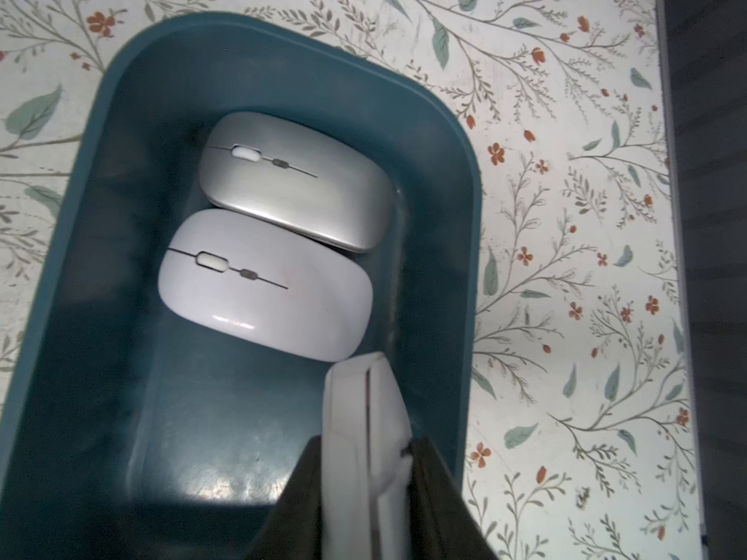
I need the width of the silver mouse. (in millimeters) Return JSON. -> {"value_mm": 55}
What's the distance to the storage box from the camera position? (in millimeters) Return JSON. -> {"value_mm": 113}
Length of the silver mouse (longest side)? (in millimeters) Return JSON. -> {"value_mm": 109}
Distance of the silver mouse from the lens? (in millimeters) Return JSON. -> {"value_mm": 171}
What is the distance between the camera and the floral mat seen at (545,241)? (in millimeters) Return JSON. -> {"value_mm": 256}
